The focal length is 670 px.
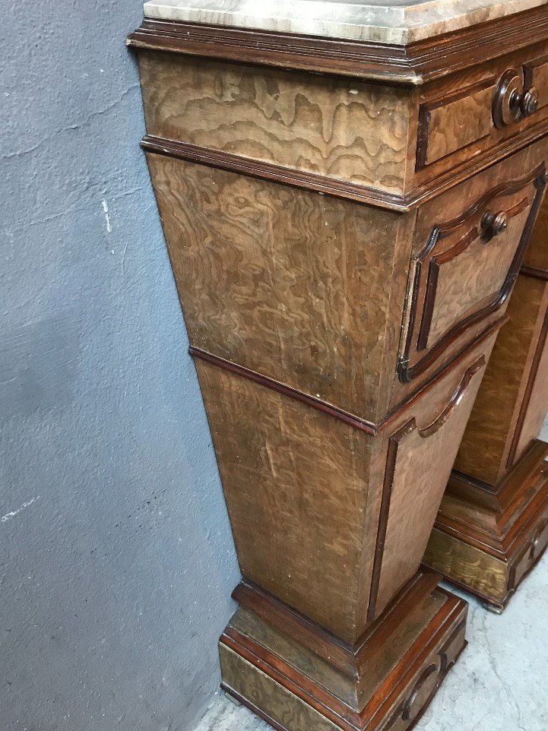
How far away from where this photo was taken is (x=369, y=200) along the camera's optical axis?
0.67 m

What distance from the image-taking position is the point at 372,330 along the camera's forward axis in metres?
0.78

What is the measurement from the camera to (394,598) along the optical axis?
51.1 inches

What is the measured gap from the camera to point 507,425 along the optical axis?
142 centimetres

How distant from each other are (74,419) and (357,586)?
53cm

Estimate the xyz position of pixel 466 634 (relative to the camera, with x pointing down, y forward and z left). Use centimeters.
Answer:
(61, 149, -43)

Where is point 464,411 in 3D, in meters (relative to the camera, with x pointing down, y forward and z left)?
(0.08, 1.15, -0.33)

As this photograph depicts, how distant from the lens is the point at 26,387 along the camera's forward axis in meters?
0.82

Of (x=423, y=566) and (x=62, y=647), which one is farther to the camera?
(x=423, y=566)

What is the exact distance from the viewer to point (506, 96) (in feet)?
2.43

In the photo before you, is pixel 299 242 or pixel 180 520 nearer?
pixel 299 242

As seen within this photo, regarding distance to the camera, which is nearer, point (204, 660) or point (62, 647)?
point (62, 647)

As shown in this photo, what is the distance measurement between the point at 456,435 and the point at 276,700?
0.62 metres

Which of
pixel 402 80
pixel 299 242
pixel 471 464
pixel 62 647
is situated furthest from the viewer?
pixel 471 464

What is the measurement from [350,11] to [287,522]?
0.77 m

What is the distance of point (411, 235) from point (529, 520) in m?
1.07

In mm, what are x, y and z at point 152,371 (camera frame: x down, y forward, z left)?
(8, 981, 177)

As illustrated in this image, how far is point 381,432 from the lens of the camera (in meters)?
0.88

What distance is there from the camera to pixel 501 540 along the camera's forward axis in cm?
148

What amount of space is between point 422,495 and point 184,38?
2.62 ft

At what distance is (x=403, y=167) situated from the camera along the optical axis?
64 centimetres

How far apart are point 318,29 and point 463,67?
0.15 m

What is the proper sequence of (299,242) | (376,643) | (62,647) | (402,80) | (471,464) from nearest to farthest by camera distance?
(402,80) → (299,242) → (62,647) → (376,643) → (471,464)
